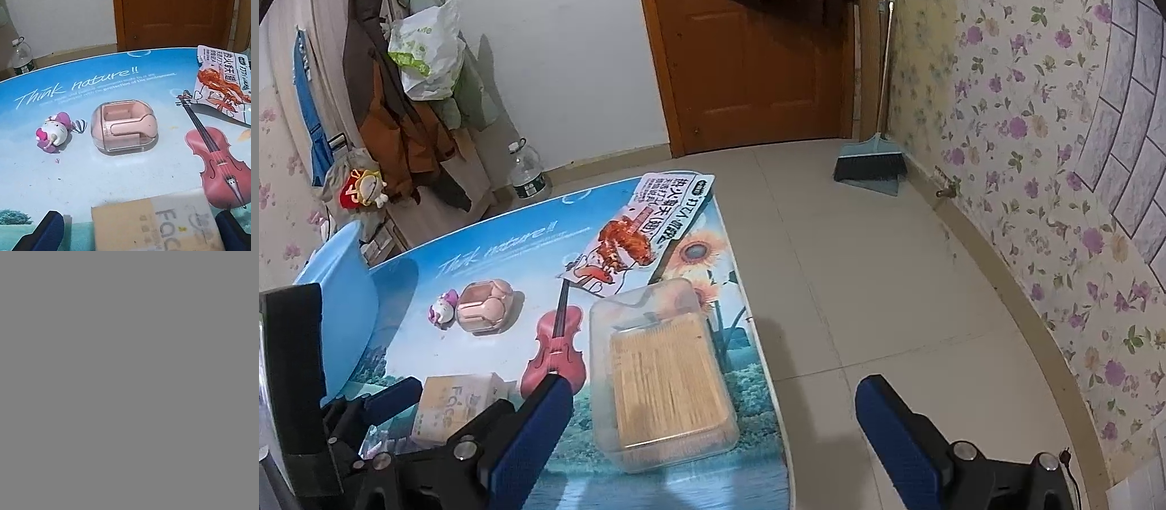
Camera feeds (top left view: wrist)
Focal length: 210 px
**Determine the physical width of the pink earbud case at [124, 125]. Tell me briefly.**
Close to 4.7 cm.

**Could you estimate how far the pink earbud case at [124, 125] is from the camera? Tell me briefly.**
13.7 cm, roughly.

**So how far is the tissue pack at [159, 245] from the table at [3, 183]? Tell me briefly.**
Roughly 12.8 cm in a straight line.

